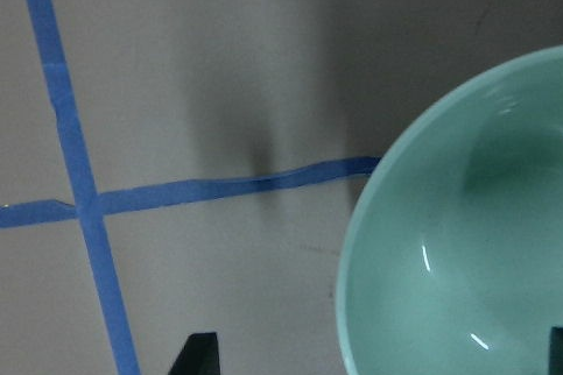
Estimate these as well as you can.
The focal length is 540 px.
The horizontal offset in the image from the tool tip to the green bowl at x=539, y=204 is 6.7 centimetres right.
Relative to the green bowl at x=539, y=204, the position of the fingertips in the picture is lower.
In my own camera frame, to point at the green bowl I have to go up.
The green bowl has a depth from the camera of 21.7 centimetres.
